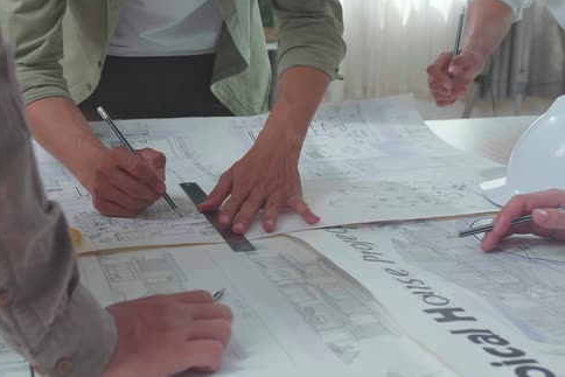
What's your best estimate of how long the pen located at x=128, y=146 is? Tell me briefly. It measures roughly 0.6 feet.
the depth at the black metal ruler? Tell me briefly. Approximately 4.6 feet.
